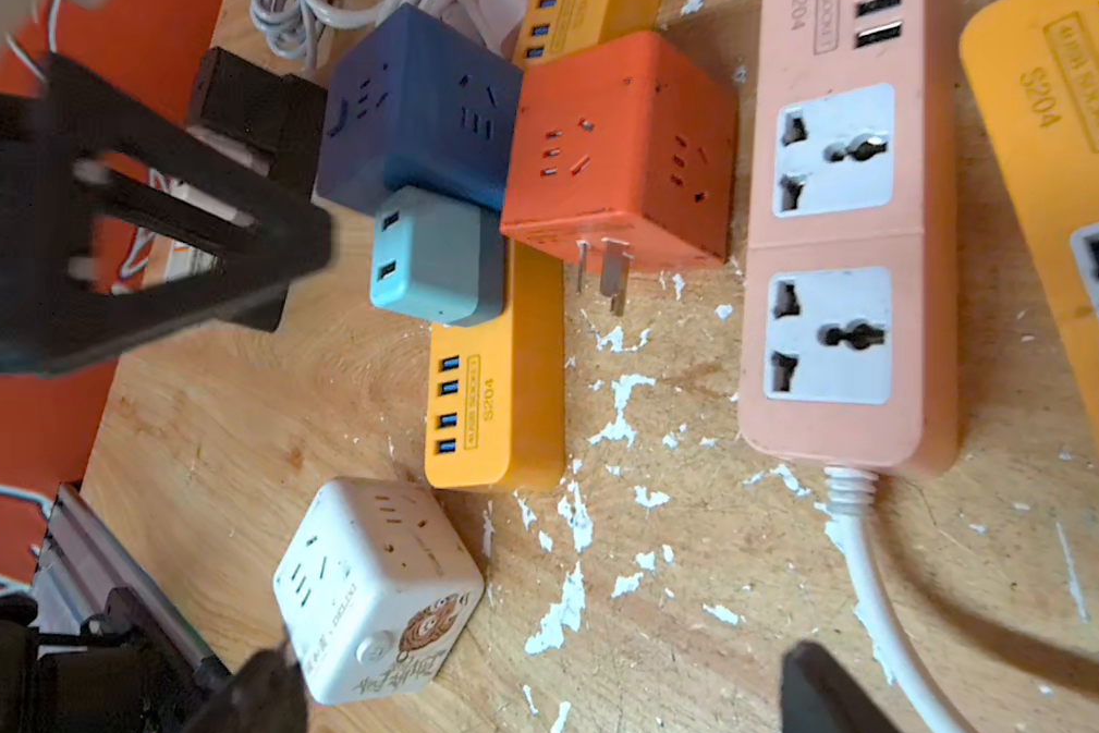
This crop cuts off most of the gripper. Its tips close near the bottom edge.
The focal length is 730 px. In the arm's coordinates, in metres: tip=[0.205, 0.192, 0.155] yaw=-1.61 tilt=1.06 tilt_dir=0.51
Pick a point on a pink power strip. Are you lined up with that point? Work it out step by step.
Pink power strip: at (852, 218)
Spot straight below the gripper: (884, 641)
Offset right in the image ≈ 0.011 m (measured parallel to the ground, though from here the point appears left of the landing spot)
Offset up in the image ≈ 0.099 m
Image right, in the arm's axes = (cos(yaw), sin(yaw)) = (cos(-1.61), sin(-1.61)) = (-0.039, -0.999)
Image up, in the arm's axes = (-sin(yaw), cos(yaw)) = (0.999, -0.039)
Move = offset right · image right + offset up · image up = 0.011 · (-0.039, -0.999) + 0.099 · (0.999, -0.039) = (0.098, -0.015) m
Target = tip + move = (0.205, 0.192) + (0.098, -0.015) = (0.303, 0.177) m
Distance to move = √(0.098² + (-0.015)²) = 0.099 m
Lined up (within 0.02 m)? 0.099 ≥ 0.02, so no
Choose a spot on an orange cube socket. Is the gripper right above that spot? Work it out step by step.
Orange cube socket: at (626, 123)
Spot straight below the gripper: (884, 641)
Offset right in the image ≈ -0.041 m
Offset up in the image ≈ 0.135 m
Image right, in the arm's axes = (cos(yaw), sin(yaw)) = (cos(-1.61), sin(-1.61)) = (-0.039, -0.999)
Image up, in the arm's axes = (-sin(yaw), cos(yaw)) = (0.999, -0.039)
Move = offset right · image right + offset up · image up = -0.041 · (-0.039, -0.999) + 0.135 · (0.999, -0.039) = (0.136, 0.036) m
Target = tip + move = (0.205, 0.192) + (0.136, 0.036) = (0.341, 0.228) m
Distance to move = √(0.136² + 0.036²) = 0.141 m
Lined up (within 0.02 m)? 0.141 ≥ 0.02, so no
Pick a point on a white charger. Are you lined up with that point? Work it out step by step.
White charger: at (379, 586)
Spot straight below the gripper: (884, 641)
Offset right in the image ≈ -0.162 m
Offset up in the image ≈ 0.010 m
Image right, in the arm's axes = (cos(yaw), sin(yaw)) = (cos(-1.61), sin(-1.61)) = (-0.039, -0.999)
Image up, in the arm's axes = (-sin(yaw), cos(yaw)) = (0.999, -0.039)
Move = offset right · image right + offset up · image up = -0.162 · (-0.039, -0.999) + 0.010 · (0.999, -0.039) = (0.016, 0.161) m
Target = tip + move = (0.205, 0.192) + (0.016, 0.161) = (0.221, 0.353) m
Distance to move = √(0.016² + 0.161²) = 0.162 m
Lined up (within 0.02 m)? 0.162 ≥ 0.02, so no
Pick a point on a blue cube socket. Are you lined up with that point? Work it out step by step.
Blue cube socket: at (423, 96)
Spot straight below the gripper: (884, 641)
Offset right in the image ≈ -0.111 m
Offset up in the image ≈ 0.163 m
Image right, in the arm's axes = (cos(yaw), sin(yaw)) = (cos(-1.61), sin(-1.61)) = (-0.039, -0.999)
Image up, in the arm's axes = (-sin(yaw), cos(yaw)) = (0.999, -0.039)
Move = offset right · image right + offset up · image up = -0.111 · (-0.039, -0.999) + 0.163 · (0.999, -0.039) = (0.167, 0.105) m
Target = tip + move = (0.205, 0.192) + (0.167, 0.105) = (0.372, 0.297) m
Distance to move = √(0.167² + 0.105²) = 0.197 m
Lined up (within 0.02 m)? 0.197 ≥ 0.02, so no
